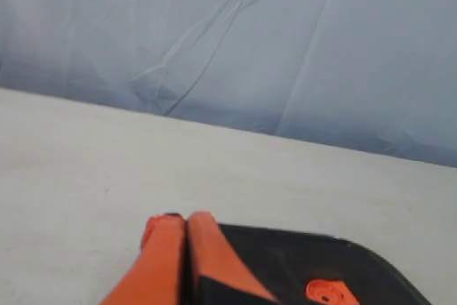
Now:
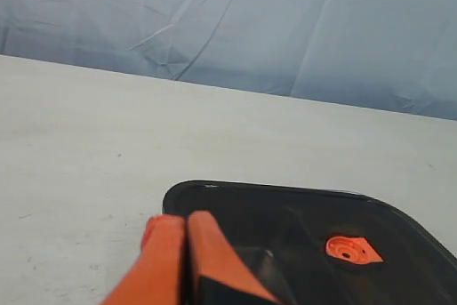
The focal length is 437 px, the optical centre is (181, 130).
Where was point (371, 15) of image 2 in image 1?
[353, 61]
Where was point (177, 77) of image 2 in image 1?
[166, 113]
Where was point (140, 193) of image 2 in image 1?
[126, 229]
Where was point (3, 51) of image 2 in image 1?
out of view
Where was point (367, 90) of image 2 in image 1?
[350, 132]
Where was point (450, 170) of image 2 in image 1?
[429, 213]
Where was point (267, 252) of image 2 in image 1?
hidden
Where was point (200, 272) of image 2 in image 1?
on the gripper
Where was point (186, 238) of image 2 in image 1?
on the gripper
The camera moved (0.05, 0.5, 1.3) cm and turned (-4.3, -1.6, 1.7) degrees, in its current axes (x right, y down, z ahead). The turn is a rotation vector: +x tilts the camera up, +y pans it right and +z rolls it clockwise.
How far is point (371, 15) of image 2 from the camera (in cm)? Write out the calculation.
Same point in image 1: (353, 61)
Lens distortion: small
Without the rotation = (353, 61) rotated by (4.3, 1.6, -1.7) degrees = (367, 20)
Parallax in y = 20 - 15 = 5 px, too small to triangulate
Estimated depth ≈ 72.6 cm
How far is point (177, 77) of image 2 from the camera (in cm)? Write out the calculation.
Same point in image 1: (166, 113)
Lens distortion: small
Without the rotation = (166, 113) rotated by (4.3, 1.6, -1.7) degrees = (177, 80)
Parallax in y = 80 - 77 = 3 px, too small to triangulate
Estimated depth ≈ 75.7 cm
